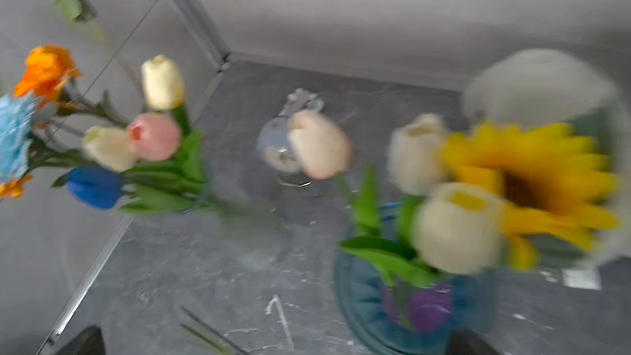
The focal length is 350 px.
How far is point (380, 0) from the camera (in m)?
0.502
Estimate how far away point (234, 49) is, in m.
0.821
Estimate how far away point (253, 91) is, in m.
0.716
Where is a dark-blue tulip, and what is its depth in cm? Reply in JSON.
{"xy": [92, 184], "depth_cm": 27.7}
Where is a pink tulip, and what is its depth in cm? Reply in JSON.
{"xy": [154, 132], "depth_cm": 27.0}
